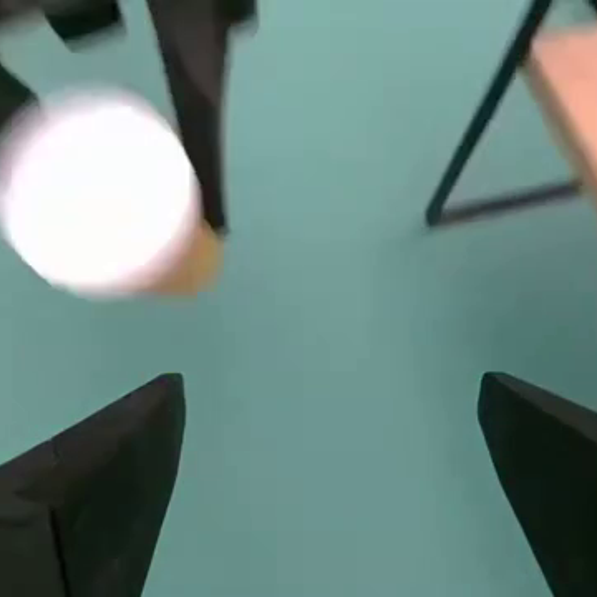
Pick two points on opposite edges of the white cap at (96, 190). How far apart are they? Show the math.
Real size ≈ 4.6 cm
Endpoints: (96, 93), (96, 296)
Size in pixels = 296 - 93 = 203 px
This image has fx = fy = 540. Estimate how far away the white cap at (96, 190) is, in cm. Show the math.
Depth = focal length × real size / size in pixels = 540 × 4.6 / 203 = 12.2 cm
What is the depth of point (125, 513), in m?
0.076
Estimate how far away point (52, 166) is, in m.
0.121
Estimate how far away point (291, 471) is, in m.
0.296
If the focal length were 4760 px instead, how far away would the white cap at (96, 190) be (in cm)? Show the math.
Depth = focal length × real size / size in pixels = 4760 × 4.6 / 203 = 107.9 cm
